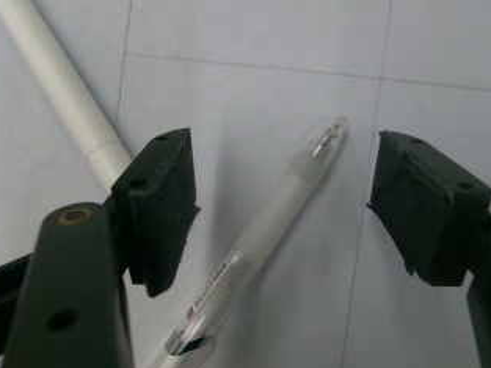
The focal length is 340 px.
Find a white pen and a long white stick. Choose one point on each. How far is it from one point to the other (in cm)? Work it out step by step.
White pen: at (270, 223), depth ~ 11.2 cm
Long white stick: at (85, 121), depth ~ 11.9 cm
Gap in the image plane ~ 7.4 cm
Depth gap = 11.9 - 11.2 = 0.7 cm
Total distance = sqrt(gap in the image plane**2 + depth gap**2) = sqrt(7.4**2 + 0.7**2) = 7.4 cm
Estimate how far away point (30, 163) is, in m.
0.13
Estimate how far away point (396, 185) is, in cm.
9.1
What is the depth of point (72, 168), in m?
0.13
